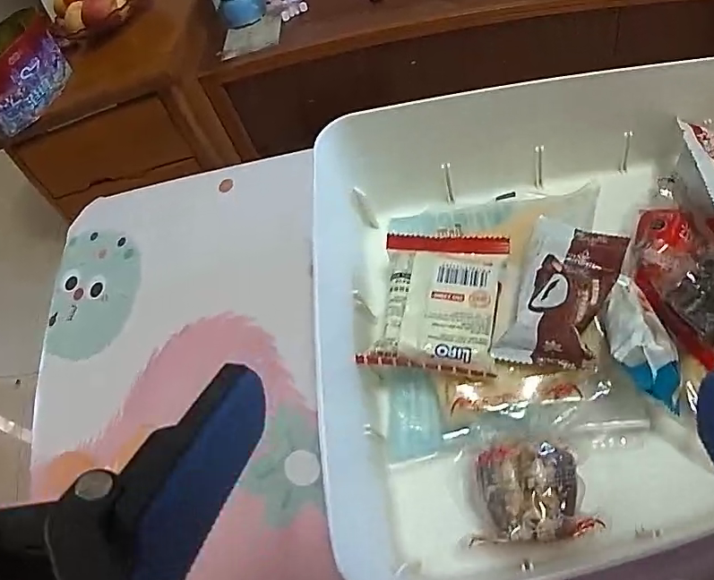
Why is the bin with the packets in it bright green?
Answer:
The bin isn't green; it's white.
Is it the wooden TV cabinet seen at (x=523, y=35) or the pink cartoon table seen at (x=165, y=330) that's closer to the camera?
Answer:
the pink cartoon table
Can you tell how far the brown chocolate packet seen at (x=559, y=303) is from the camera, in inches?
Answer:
9.9 inches
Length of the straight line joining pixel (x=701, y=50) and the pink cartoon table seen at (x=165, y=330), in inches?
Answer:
49.7 inches
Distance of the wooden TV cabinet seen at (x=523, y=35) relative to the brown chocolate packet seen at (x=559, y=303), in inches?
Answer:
36.3 inches
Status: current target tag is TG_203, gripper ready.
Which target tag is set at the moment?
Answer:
TG_203
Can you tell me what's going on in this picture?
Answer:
A gripper with dark blue pads is near a white bin of wrapped snacks on a table with a cartoon design, with wooden furniture behind it.
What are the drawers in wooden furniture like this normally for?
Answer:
They're normally used for storing household things.
